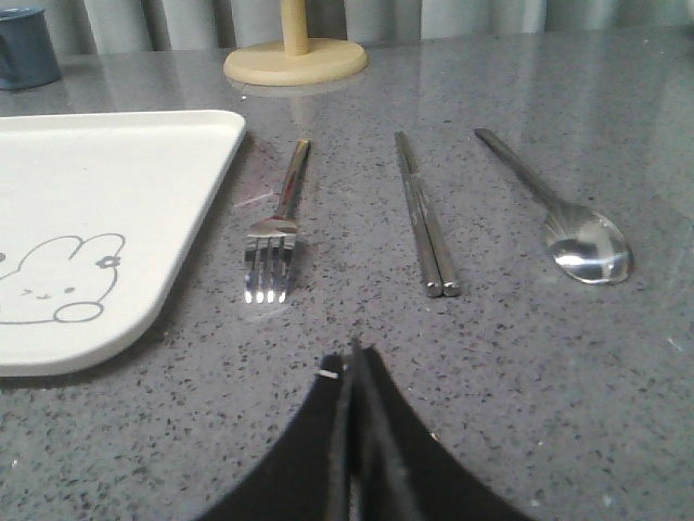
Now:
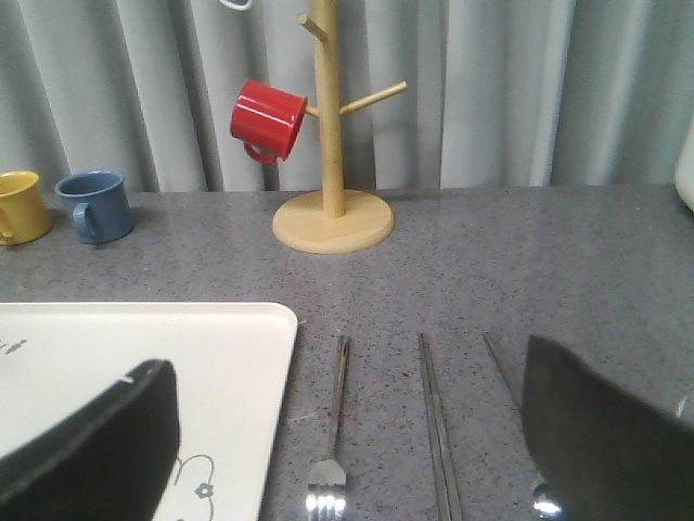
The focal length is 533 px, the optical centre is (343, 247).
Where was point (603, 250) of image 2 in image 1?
[611, 68]
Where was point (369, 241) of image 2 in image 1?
[337, 72]
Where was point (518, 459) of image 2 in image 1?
[524, 220]
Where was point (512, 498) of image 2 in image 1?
[518, 251]
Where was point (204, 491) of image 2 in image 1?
[108, 262]
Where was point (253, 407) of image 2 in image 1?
[184, 195]
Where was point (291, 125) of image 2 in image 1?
out of view
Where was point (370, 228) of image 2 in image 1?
[338, 60]
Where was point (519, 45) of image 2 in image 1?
out of view
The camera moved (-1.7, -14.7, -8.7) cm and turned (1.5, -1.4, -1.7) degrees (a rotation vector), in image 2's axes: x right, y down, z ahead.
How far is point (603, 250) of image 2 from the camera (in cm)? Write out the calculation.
Match in image 1: (611, 68)
Lens distortion: small
With the camera's turn undone = (611, 68) rotated by (-1.5, 1.4, 1.7) degrees = (630, 89)
Disparity in y = 89 - 250 = -161 px
Pixels from centre = 89 - 247 = -158 px
Depth = (focal length * move down - pixels from centre * move ahead) / disparity = (533 * (-14.7) - (-158) * (-8.7)) / (-161) = (-7835.1 - 1374.6) / (-161) = -9209.7 / (-161) = 57.2 cm
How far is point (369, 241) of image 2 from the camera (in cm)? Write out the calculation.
Match in image 1: (337, 72)
Lens distortion: small
With the camera's turn undone = (337, 72) rotated by (-1.5, 1.4, 1.7) degrees = (355, 87)
Disparity in y = 87 - 241 = -154 px
Pixels from centre = 87 - 247 = -160 px
Depth = (focal length * move down - pixels from centre * move ahead) / disparity = (533 * (-14.7) - (-160) * (-8.7)) / (-154) = (-7835.1 - 1392) / (-154) = -9227.1 / (-154) = 59.9 cm
